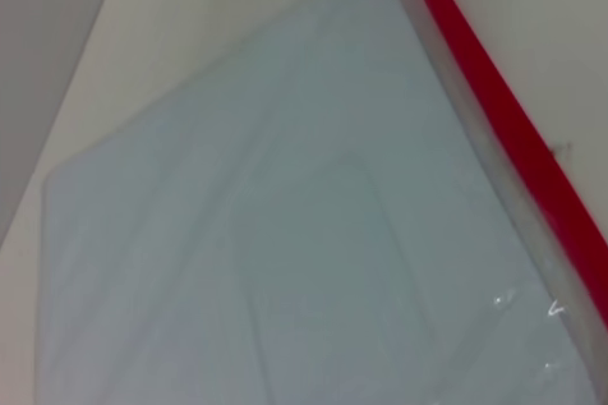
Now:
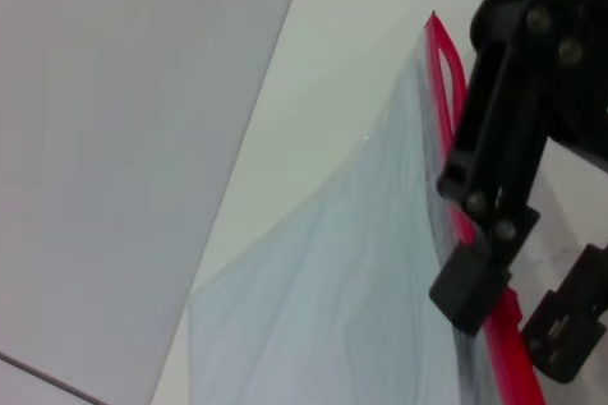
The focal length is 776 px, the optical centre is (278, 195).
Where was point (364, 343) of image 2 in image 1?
[234, 257]
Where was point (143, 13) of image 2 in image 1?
out of view
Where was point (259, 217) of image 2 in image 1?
[113, 110]
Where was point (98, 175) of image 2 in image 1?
out of view
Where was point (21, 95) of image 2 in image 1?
out of view
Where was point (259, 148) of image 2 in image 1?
[114, 31]
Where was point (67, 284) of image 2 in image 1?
out of view
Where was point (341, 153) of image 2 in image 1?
[212, 45]
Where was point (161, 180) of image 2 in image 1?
out of view
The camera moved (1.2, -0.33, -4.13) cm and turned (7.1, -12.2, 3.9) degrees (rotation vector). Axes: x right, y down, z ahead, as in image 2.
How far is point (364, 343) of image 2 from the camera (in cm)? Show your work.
Same point in image 1: (234, 257)
Lens distortion: small
Without the rotation = (234, 257) rotated by (-7.1, 12.2, -3.9) degrees = (409, 354)
Disparity in x = 409 − 364 = 45 px
Pixels from centre = 409 − 278 = 131 px
Depth = (focal length × move right − pixels from centre × move ahead) ÷ disparity = (776 × 1.2 − 131 × (-4.13)) ÷ 45 = (931.2 − (-541.03)) ÷ 45 = 1472.23 ÷ 45 = 32.7 cm
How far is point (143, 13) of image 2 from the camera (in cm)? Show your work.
Same point in image 1: out of view, so can't triangulate
Estimated depth ≈ 50.1 cm
